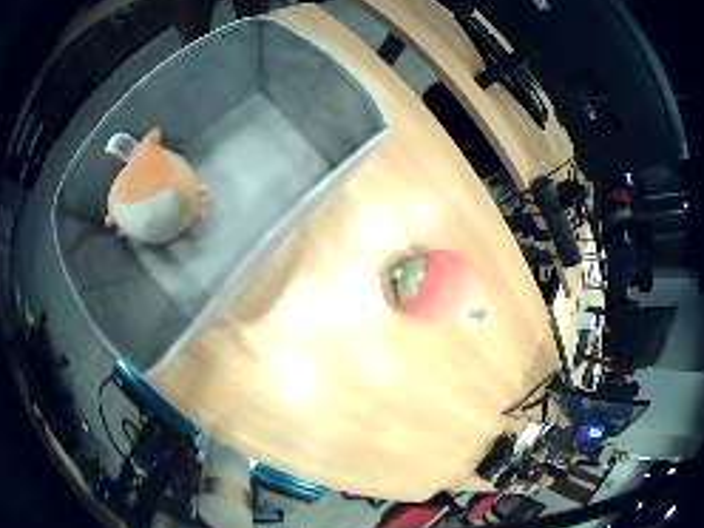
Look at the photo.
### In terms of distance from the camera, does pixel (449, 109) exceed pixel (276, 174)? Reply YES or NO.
YES

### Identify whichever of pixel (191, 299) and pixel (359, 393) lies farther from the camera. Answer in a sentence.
The more distant is pixel (359, 393).

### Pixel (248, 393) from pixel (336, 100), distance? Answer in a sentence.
My estimate is 0.427 m.

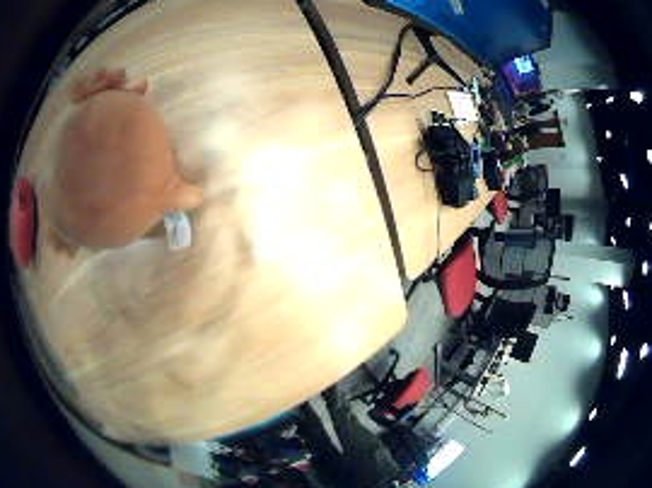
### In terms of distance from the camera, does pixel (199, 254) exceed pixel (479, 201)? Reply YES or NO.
NO

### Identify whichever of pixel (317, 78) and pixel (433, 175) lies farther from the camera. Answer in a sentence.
The more distant is pixel (433, 175).

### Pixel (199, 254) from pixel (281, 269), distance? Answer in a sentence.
My estimate is 0.087 m.

